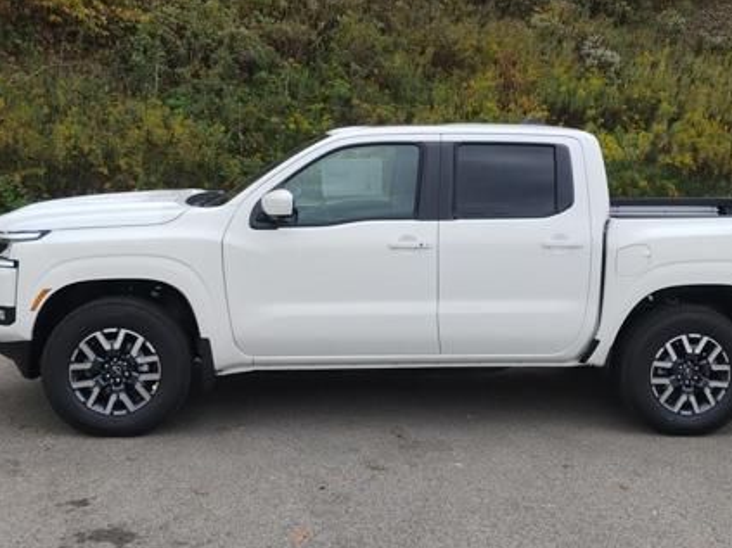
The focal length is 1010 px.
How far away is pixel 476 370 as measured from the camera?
620 centimetres

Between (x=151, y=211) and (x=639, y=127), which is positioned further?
(x=639, y=127)

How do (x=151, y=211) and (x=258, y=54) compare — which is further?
(x=258, y=54)

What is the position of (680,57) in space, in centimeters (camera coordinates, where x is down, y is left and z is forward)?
(-418, -609, 1922)

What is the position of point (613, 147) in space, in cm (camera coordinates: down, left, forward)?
(-196, -384, 1550)

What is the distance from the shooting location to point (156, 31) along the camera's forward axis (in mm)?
17078

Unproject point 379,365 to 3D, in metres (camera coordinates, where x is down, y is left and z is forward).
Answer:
(0.55, -0.08, 6.06)

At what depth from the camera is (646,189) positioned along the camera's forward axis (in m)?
15.2

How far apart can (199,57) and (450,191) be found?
1158 cm

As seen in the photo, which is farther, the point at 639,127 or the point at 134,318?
the point at 639,127

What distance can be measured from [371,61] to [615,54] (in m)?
4.76

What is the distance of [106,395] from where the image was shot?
593cm

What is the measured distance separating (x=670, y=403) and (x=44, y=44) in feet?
46.0

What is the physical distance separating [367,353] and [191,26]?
1247 centimetres

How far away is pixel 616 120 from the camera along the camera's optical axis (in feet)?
55.7

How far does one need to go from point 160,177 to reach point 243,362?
868 cm

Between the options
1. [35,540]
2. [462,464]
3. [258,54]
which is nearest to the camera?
[35,540]

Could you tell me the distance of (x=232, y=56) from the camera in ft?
54.6

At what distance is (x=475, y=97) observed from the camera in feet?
54.5

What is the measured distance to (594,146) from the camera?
20.3 feet

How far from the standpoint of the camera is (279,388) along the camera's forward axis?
7065mm

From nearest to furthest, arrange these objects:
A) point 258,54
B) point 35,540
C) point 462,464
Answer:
point 35,540
point 462,464
point 258,54

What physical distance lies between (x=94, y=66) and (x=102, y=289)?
11652 millimetres
